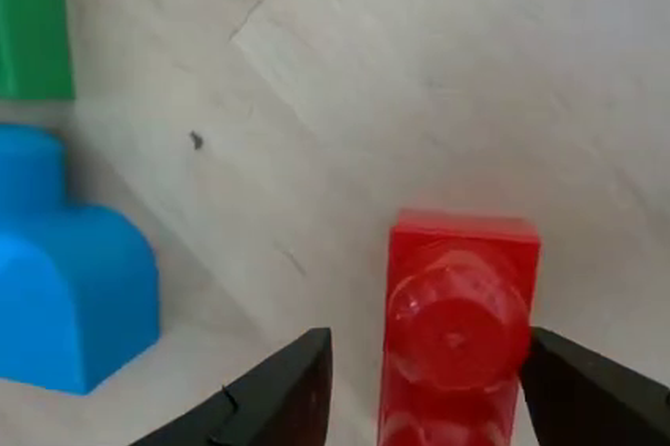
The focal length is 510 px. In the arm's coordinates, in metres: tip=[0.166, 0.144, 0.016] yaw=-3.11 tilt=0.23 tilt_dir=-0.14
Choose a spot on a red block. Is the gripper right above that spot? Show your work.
Red block: at (456, 366)
Going straight down, the gripper lands at: (424, 346)
Gap right in the picture ≈ 0.008 m
Gap up in the picture ≈ 0.008 m (as if seen from straight overhead; perspective puts the point's pixel below the landing spot)
Picture right, in the arm's axes = (cos(yaw), sin(yaw)) = (cos(-3.11), sin(-3.11)) = (-1.000, -0.032)
Picture up, in the arm's axes = (-sin(yaw), cos(yaw)) = (0.032, -1.000)
Move = gap right × picture right + gap up × picture up = 0.008 × (-1.000, -0.032) + 0.008 × (0.032, -1.000) = (-0.008, -0.008) m
Target = tip + move = (0.166, 0.144) + (-0.008, -0.008) = (0.158, 0.136) m
Distance to move = √((-0.008)² + (-0.008)²) = 0.011 m
Lined up (within 0.02 m)? 0.011 < 0.02, so yes
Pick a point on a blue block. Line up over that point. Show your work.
Blue block: at (11, 295)
Going straight down, the gripper lands at: (424, 346)
Gap right in the picture ≈ -0.087 m
Gap up in the picture ≈ 0.010 m
Picture right, in the arm's axes = (cos(yaw), sin(yaw)) = (cos(-3.11), sin(-3.11)) = (-1.000, -0.032)
Picture up, in the arm's axes = (-sin(yaw), cos(yaw)) = (0.032, -1.000)
Move = gap right × picture right + gap up × picture up = -0.087 × (-1.000, -0.032) + 0.010 × (0.032, -1.000) = (0.087, -0.007) m
Target = tip + move = (0.166, 0.144) + (0.087, -0.007) = (0.253, 0.137) m
Distance to move = √(0.087² + (-0.007)²) = 0.087 m
Lined up already (within 0.02 m)? 0.087 ≥ 0.02, so no
